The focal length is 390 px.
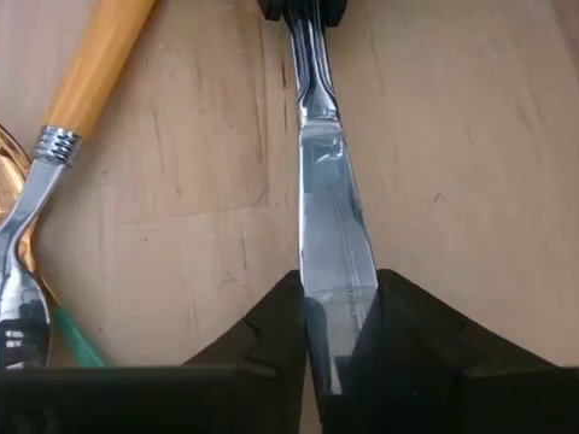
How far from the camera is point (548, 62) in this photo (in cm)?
13.1

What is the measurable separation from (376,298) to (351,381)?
0.059 feet

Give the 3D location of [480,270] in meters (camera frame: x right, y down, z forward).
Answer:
(0.057, 0.016, 0.113)

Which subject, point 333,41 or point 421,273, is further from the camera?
point 333,41

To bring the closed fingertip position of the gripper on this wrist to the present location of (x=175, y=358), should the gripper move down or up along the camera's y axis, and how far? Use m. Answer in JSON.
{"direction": "down", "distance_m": 0.020}

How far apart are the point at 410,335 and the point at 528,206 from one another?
0.070 metres

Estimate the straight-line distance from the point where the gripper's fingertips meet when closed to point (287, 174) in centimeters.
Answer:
3.7

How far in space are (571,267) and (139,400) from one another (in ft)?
0.409

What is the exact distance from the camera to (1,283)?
9.7cm

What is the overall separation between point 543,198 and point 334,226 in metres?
0.075

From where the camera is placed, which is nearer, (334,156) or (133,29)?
(334,156)

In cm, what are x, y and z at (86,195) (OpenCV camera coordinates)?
(-6.0, -0.6, 11.9)

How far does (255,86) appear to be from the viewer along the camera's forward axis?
0.418 ft

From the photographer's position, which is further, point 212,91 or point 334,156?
point 212,91

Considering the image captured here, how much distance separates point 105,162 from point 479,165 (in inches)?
4.59

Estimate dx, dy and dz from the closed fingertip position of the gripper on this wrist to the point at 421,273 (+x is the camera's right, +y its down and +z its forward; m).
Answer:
(0.023, -0.003, 0.005)

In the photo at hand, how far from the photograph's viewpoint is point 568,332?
0.107 m

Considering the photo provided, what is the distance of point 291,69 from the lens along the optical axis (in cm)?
12.8

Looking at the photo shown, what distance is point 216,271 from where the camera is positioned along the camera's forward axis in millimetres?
112

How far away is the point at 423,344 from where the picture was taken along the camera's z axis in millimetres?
71

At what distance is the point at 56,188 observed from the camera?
0.393 ft

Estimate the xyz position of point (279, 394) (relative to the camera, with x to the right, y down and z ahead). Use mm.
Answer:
(-1, 26, 57)

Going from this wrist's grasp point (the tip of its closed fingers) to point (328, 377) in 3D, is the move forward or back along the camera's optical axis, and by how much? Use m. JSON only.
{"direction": "back", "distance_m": 0.030}

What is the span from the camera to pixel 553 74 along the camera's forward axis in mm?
130

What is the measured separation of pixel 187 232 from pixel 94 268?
1.09 inches
